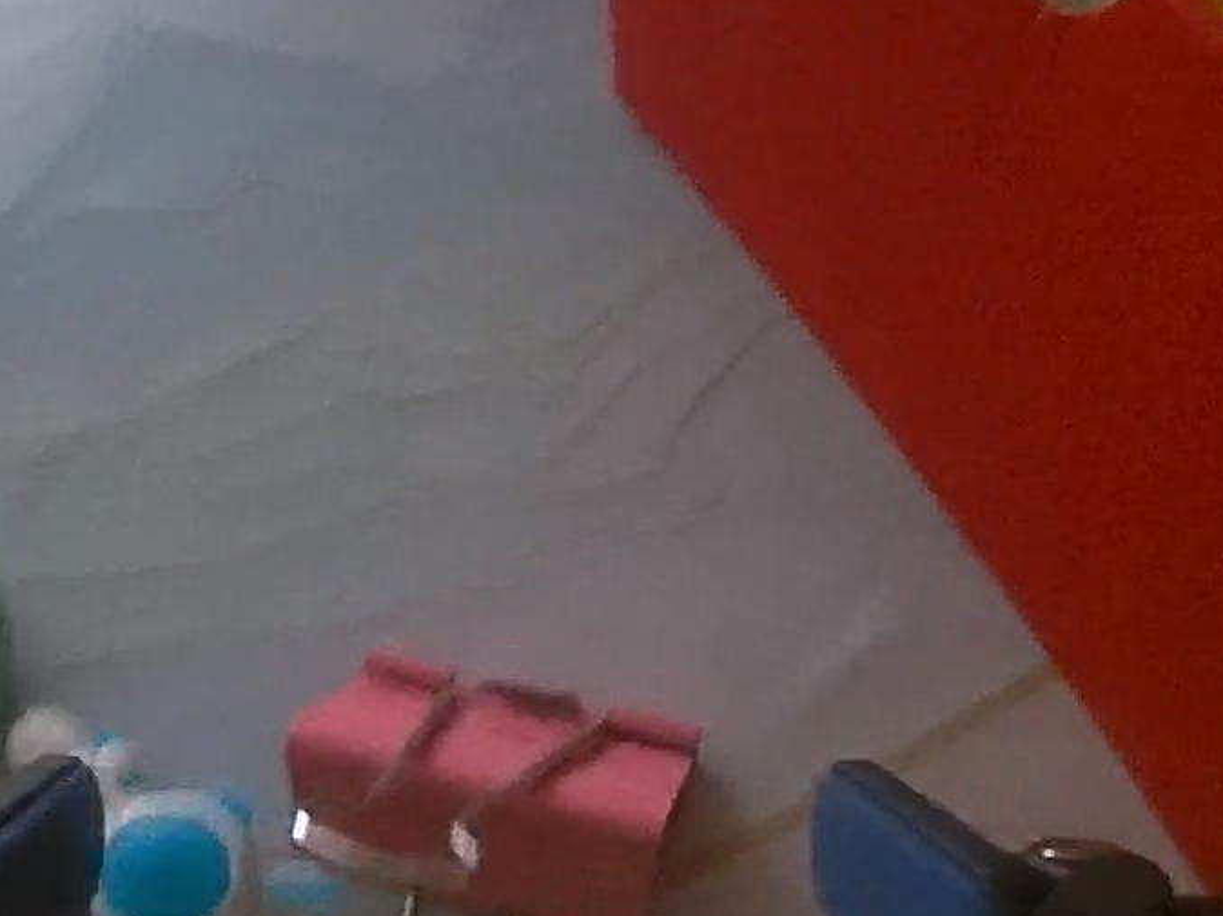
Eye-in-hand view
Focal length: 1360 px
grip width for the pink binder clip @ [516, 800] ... 3.0 cm
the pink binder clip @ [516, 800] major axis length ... 4.9 cm
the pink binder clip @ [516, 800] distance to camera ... 16.0 cm
